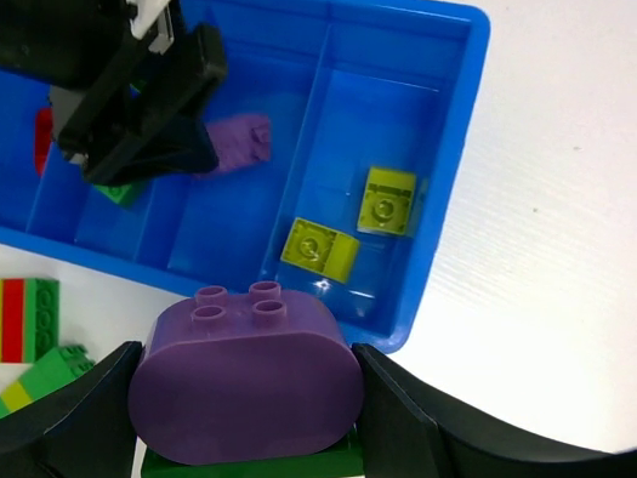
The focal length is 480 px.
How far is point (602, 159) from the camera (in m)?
0.321
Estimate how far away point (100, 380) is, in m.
0.108
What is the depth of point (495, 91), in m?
0.335
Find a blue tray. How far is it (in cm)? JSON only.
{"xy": [363, 78], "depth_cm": 34.7}
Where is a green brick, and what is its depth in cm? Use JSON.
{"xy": [164, 477], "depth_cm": 12.9}
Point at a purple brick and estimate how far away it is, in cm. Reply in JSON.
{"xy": [244, 377], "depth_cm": 12.0}
